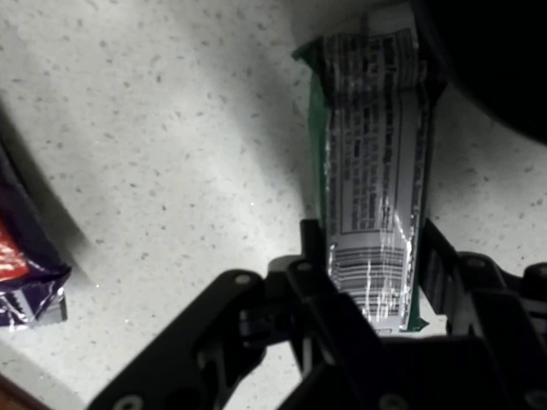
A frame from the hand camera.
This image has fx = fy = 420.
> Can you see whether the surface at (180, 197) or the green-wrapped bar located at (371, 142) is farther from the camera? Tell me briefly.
The more distant is the surface at (180, 197).
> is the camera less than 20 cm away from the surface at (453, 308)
Yes
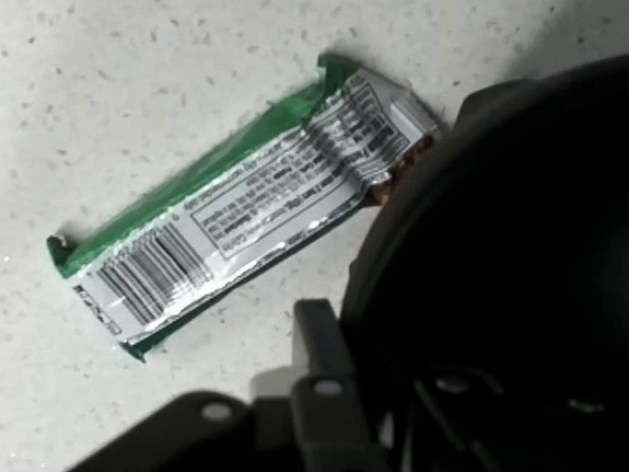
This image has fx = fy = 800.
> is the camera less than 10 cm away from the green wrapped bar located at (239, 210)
No
